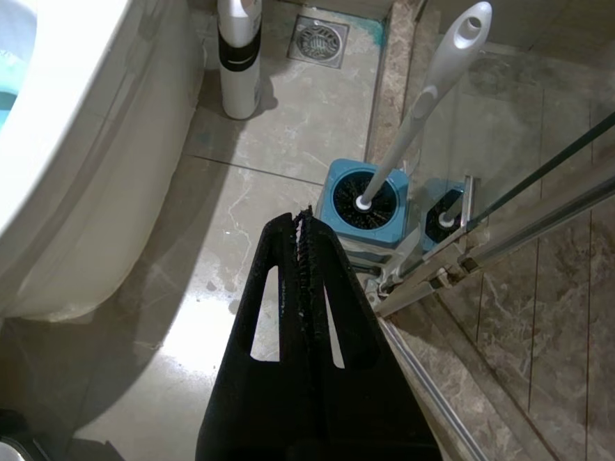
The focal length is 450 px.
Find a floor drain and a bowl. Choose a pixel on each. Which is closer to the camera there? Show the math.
Floor drain: pixel (319, 37), depth ≈ 81.7 cm
Bowl: pixel (83, 140), depth ≈ 33.5 cm
Depths: 33.5 < 81.7
Closer: bowl
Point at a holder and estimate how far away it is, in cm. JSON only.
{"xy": [365, 202], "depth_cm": 53.8}
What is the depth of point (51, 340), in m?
0.66
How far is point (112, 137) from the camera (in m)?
0.41
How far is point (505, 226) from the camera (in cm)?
30.8
